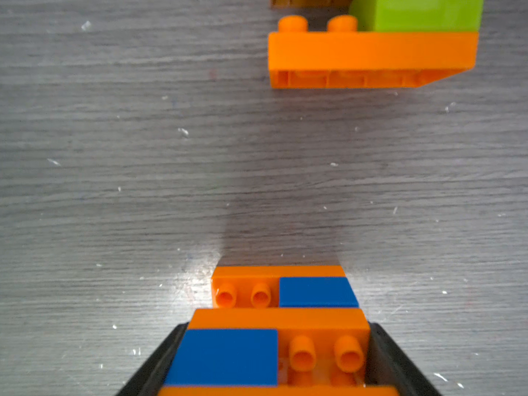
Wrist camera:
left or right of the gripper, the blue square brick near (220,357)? Left.
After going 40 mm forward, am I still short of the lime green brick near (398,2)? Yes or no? No.
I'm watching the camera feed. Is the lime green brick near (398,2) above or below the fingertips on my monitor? Above.
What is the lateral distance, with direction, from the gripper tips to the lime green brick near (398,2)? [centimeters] Right by 3.2 cm.
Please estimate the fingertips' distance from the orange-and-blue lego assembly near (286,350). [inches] ~0.4 in.
